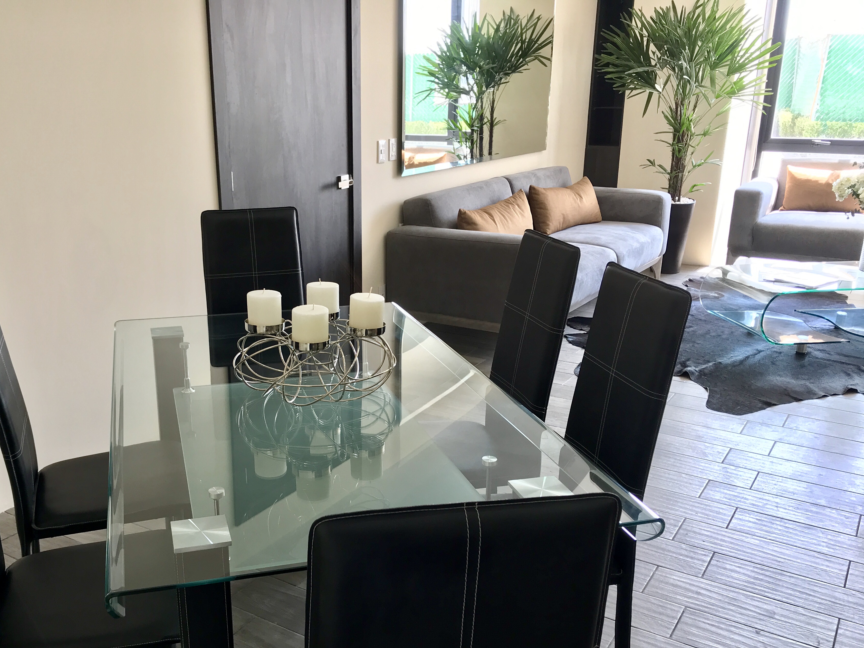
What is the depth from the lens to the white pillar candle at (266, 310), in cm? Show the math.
Opposite edges: (264, 289), (264, 326)
True size parallel to the image plane ≈ 8.6 cm
Size in pixels = 326 − 289 = 37 px
Focal length ≈ 840 px
Distance from the camera = focal length × true size / size in pixels = 840 × 8.6 / 37 = 195.2 cm
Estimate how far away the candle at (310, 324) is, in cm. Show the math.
Opposite edges: (310, 304), (310, 343)
True size parallel to the image plane ≈ 8.2 cm
Size in pixels = 343 − 304 = 39 px
Distance from the camera = focal length × true size / size in pixels = 840 × 8.2 / 39 = 176.6 cm
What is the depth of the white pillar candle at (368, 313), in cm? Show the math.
Opposite edges: (370, 292), (370, 329)
True size parallel to the image plane ≈ 8.2 cm
Size in pixels = 329 − 292 = 37 px
Distance from the camera = focal length × true size / size in pixels = 840 × 8.2 / 37 = 186.2 cm
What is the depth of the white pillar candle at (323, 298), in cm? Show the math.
Opposite edges: (329, 281), (329, 315)
True size parallel to the image plane ≈ 7.8 cm
Size in pixels = 315 − 281 = 34 px
Distance from the camera = focal length × true size / size in pixels = 840 × 7.8 / 34 = 192.7 cm
